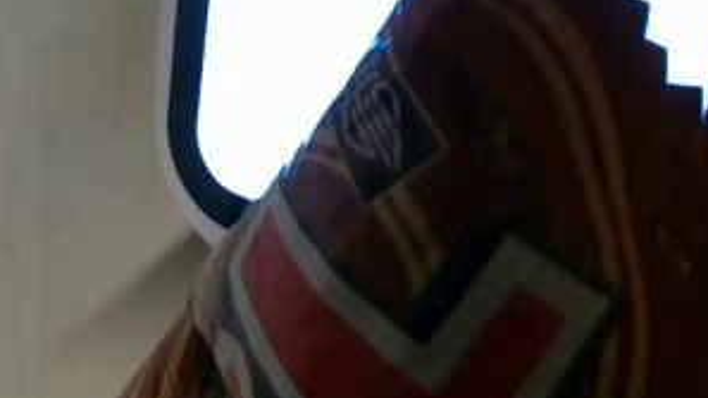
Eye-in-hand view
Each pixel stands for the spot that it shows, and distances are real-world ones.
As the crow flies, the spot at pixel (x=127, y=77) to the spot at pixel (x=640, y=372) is fifteen centimetres.
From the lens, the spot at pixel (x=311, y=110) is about twelve centimetres away.
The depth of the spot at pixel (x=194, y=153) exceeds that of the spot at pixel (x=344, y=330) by six centimetres.
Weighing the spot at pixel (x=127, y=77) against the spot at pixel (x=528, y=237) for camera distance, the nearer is the spot at pixel (x=528, y=237).
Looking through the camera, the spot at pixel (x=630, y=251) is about seven centimetres away.
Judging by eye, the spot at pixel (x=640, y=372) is seven centimetres from the camera.
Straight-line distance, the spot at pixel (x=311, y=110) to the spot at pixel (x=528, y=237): six centimetres.
